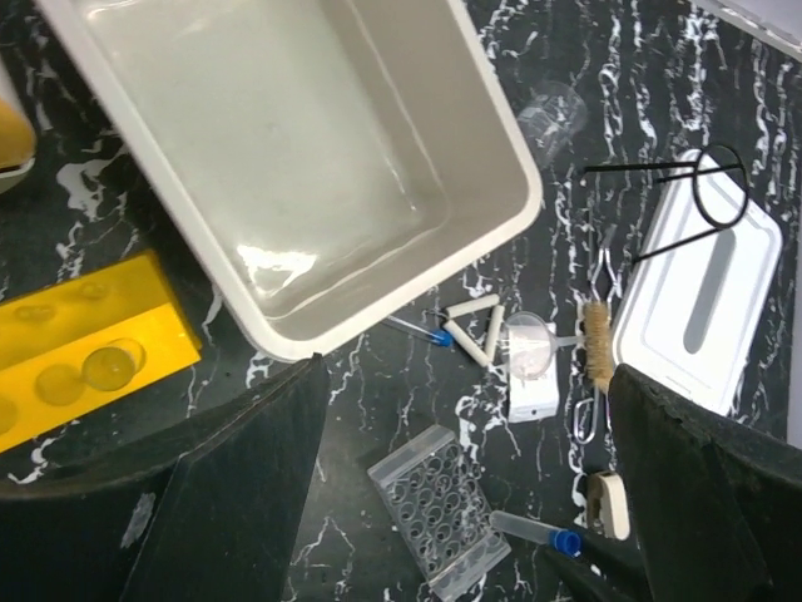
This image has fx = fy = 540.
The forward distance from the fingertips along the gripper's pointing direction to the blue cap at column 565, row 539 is fifteen millimetres.
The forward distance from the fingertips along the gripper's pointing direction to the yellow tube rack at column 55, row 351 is eighty-two millimetres.
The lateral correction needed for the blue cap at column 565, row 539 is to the right.
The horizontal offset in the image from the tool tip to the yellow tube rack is two hundred twenty-one millimetres to the left.
